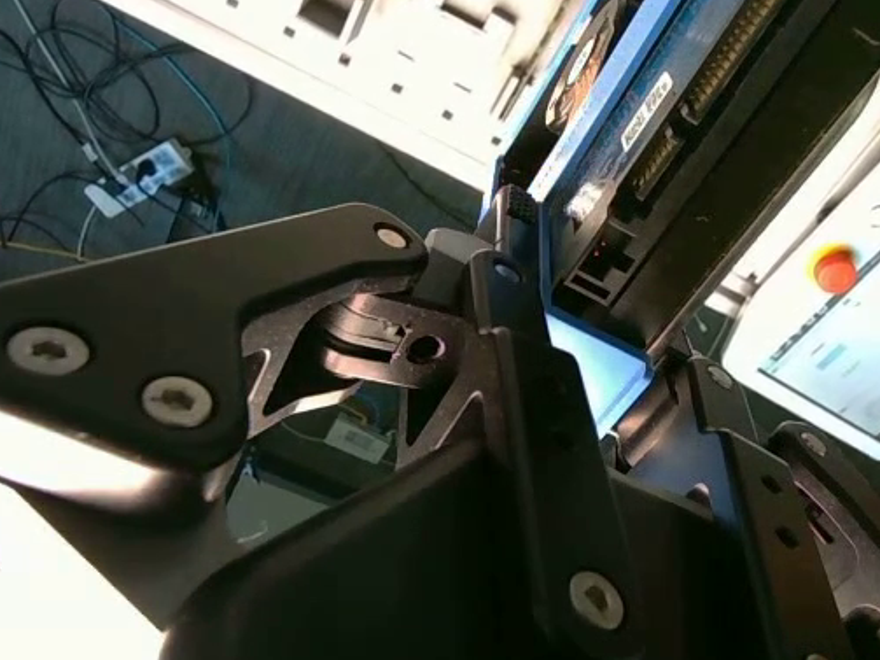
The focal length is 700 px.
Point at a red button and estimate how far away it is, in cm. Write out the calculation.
Location: (835, 272)
Opposite edges: (835, 249), (835, 293)
Span in pixels = 293 − 249 = 44 px
Actual span ≈ 3.2 cm
Distance from the camera = focal length × actual span ÷ span in pixels = 700 × 3.2 ÷ 44 = 50.9 cm
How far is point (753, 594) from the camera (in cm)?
8.1
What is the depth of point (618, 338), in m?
0.135
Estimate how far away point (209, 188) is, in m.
1.407
